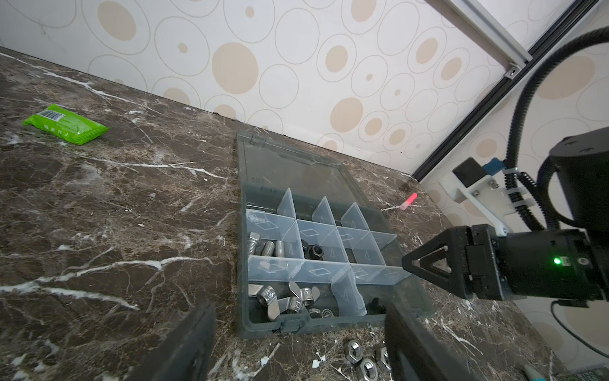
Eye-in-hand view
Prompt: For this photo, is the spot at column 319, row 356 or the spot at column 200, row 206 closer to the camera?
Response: spot at column 319, row 356

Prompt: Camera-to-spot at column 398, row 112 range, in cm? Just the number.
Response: 71.5

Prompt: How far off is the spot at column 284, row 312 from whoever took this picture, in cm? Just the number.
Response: 28.0

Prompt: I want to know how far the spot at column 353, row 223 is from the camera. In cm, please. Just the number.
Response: 42.7

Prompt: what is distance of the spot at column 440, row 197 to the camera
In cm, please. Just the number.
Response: 84.5

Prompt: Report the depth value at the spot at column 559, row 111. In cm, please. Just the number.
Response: 60.4

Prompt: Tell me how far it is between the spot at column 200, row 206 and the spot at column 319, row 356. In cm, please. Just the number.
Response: 25.1

